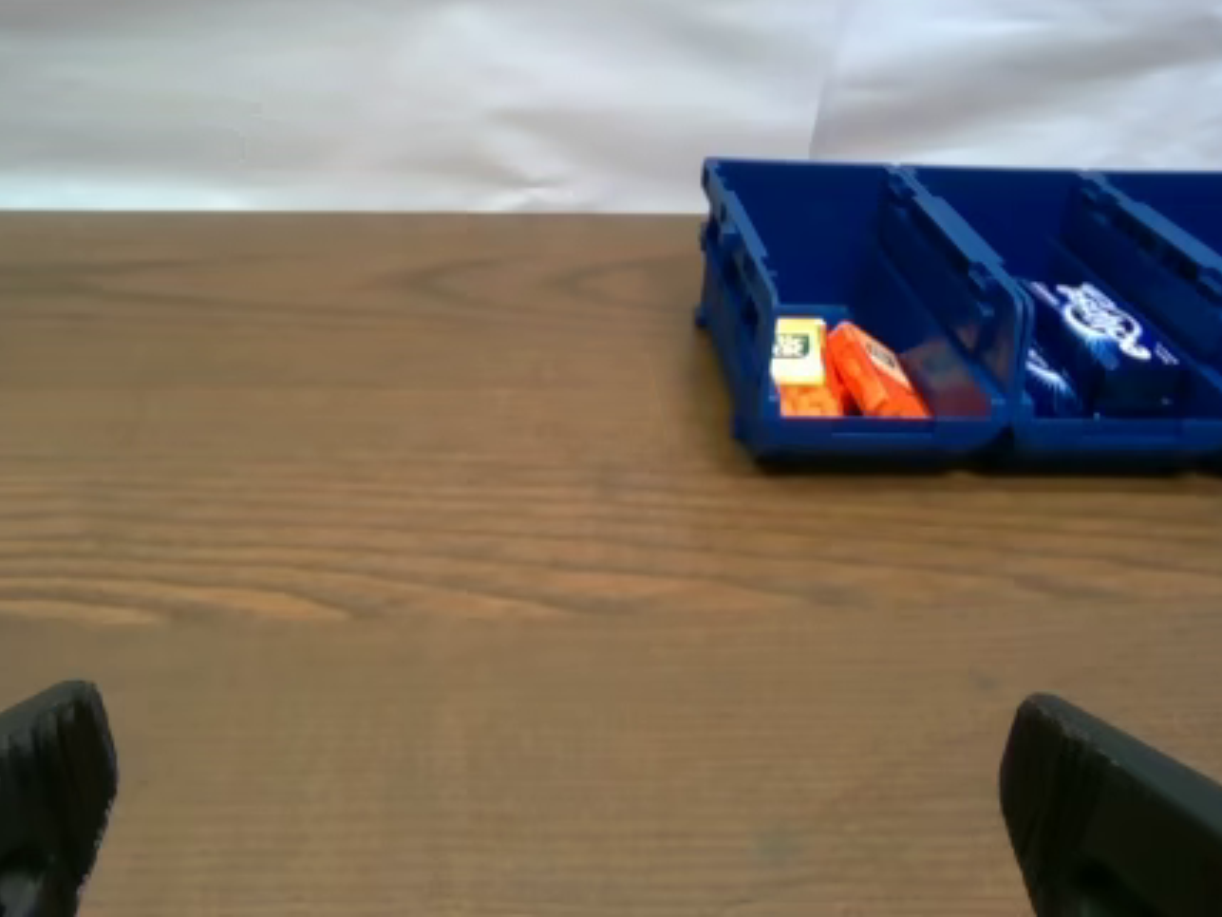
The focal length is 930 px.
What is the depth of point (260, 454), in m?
0.392
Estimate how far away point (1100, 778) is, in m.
0.077
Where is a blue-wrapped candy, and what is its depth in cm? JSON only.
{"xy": [1123, 371], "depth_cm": 37.8}
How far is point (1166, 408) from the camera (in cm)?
38.5
